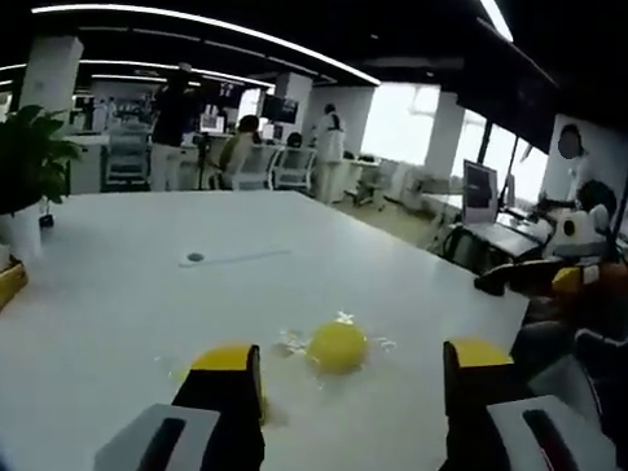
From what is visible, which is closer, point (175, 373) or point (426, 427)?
point (426, 427)

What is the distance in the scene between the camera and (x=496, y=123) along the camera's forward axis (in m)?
0.75

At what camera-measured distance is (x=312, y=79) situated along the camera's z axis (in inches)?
256.49

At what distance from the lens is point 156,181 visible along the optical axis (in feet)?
7.96

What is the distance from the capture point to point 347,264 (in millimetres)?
712

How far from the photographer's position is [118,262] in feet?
1.62

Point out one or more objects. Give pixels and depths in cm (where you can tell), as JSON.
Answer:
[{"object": "potted plant", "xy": [11, 167]}, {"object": "rounded yellow silicone block", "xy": [337, 346], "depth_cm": 36.2}, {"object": "white table", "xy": [127, 296], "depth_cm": 40.5}]

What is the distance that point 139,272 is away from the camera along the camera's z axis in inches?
19.01

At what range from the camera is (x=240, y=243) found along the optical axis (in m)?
0.72

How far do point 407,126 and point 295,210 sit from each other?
16.350 feet

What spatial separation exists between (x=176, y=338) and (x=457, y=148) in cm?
530.3

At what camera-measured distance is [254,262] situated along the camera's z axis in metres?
0.64

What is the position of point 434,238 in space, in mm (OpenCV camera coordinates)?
(1756, 62, 3749)

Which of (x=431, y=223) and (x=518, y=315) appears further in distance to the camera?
(x=431, y=223)

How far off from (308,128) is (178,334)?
7.21m

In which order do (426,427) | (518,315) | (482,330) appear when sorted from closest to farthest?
1. (426,427)
2. (482,330)
3. (518,315)

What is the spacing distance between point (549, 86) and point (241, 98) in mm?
3487

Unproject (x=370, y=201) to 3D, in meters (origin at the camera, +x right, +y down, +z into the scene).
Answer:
(1.056, -0.638, 5.001)
